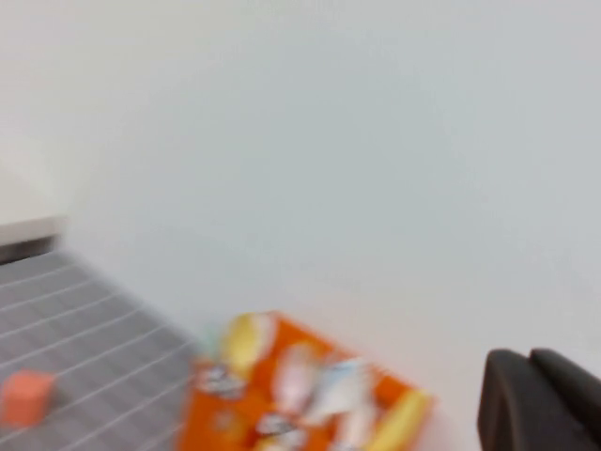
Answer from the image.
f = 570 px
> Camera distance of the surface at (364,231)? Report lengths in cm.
63.7
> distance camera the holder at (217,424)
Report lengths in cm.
54.6
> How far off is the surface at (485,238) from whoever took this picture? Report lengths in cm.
57.2
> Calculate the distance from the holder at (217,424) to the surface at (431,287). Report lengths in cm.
25.9
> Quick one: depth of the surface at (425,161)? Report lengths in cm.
58.6
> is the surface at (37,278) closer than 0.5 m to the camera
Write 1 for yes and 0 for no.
0
